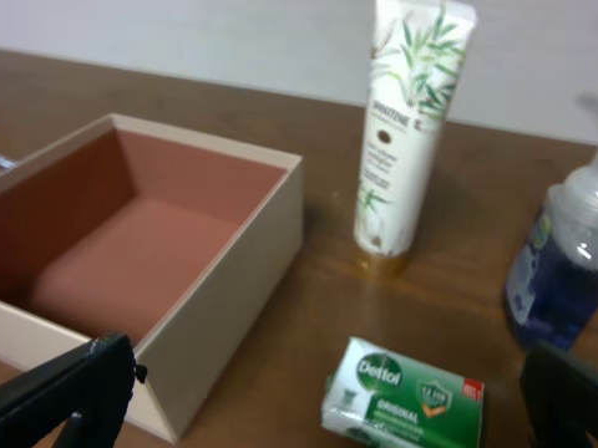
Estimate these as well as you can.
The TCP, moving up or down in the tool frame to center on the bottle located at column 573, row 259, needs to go 4.7 cm down.
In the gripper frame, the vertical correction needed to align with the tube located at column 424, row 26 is 7.7 cm up.
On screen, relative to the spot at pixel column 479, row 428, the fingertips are higher.
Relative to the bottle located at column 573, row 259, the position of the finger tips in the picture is lower.
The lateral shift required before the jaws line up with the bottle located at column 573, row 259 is 14.7 cm right.
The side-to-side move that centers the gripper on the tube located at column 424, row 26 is 5.6 cm right.
